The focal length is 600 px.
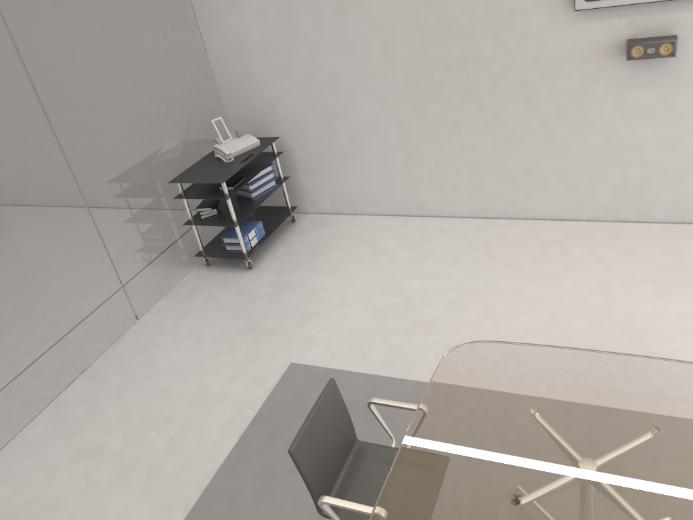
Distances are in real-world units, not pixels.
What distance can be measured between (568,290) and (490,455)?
2.25 metres

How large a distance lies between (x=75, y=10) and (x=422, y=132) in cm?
276

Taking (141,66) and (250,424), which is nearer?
(250,424)

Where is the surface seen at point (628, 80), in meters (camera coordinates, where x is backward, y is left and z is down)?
(-4.26, -2.00, -1.27)

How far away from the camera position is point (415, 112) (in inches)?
197

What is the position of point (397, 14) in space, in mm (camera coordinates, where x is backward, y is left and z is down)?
(-4632, -394, -1894)

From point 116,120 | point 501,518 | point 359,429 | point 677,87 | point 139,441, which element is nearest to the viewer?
point 501,518

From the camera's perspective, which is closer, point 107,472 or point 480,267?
point 107,472

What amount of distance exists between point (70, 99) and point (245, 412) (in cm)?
247

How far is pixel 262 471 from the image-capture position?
3.30m

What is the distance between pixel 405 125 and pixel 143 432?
3.15 metres

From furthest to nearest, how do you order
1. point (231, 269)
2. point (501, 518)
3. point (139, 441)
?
point (231, 269), point (139, 441), point (501, 518)

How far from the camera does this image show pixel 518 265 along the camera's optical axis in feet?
15.0

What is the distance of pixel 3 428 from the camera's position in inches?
151

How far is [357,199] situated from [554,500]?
3.97 m

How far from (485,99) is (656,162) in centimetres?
135

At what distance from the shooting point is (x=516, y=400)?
2.45 metres

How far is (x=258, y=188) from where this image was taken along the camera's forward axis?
5.40 metres

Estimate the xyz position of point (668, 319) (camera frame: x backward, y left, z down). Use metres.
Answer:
(-3.75, -2.01, 0.37)

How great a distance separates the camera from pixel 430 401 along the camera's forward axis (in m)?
2.53

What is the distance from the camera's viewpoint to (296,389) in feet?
12.5

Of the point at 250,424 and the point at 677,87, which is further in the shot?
the point at 677,87

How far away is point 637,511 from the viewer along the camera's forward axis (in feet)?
6.39
